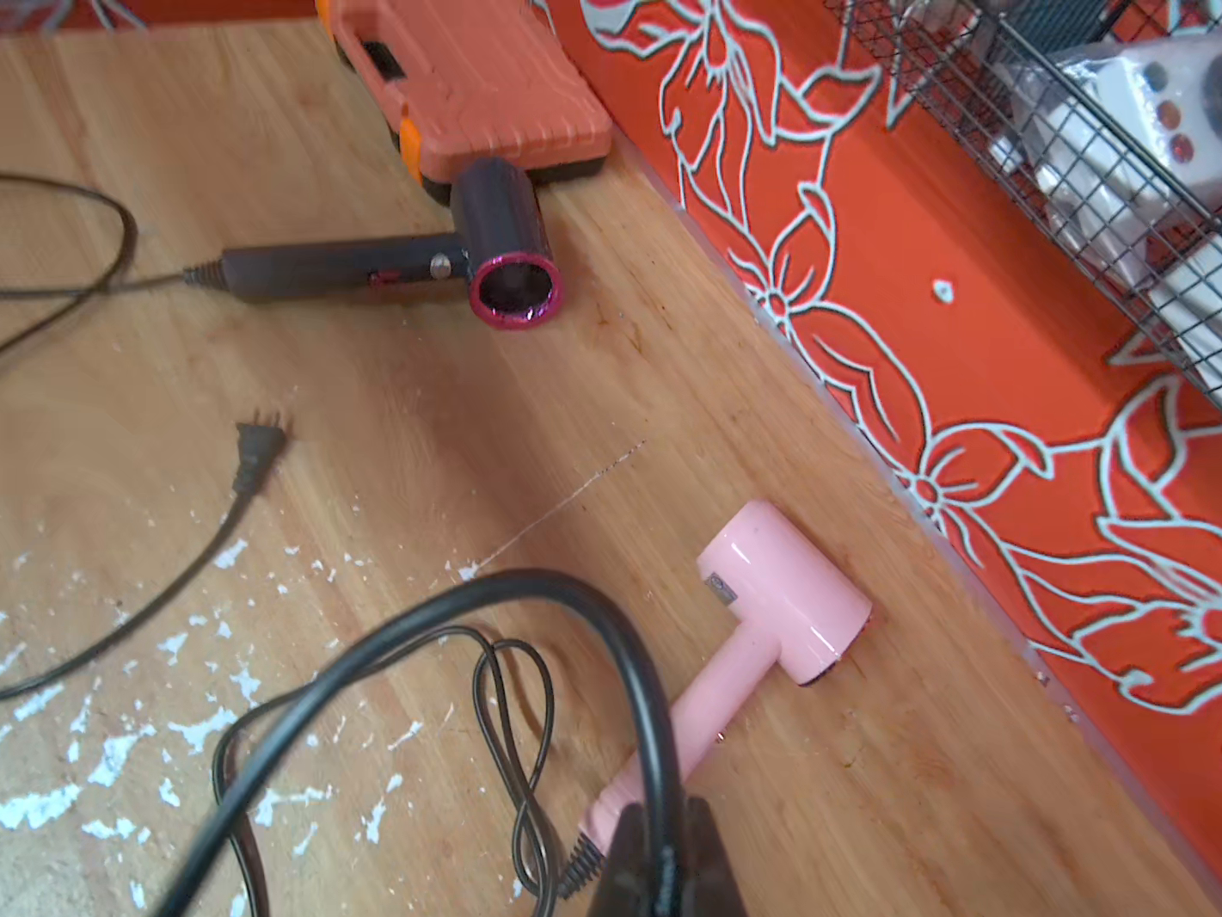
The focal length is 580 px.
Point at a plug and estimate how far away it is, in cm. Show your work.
Pixel: (262, 439)
Edges: (258, 491), (262, 422)
Size in the image = √((262 − 258)² + (491 − 422)²) = 69 px
True size ≈ 4.3 cm
Depth = focal length × true size ÷ size in the image = 580 × 4.3 ÷ 69 = 36.1 cm
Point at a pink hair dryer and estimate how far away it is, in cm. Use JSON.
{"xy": [801, 611], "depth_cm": 38.5}
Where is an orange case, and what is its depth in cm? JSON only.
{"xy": [474, 83], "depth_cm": 52.6}
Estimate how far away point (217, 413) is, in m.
0.393
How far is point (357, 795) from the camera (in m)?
0.326
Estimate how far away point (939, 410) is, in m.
0.515
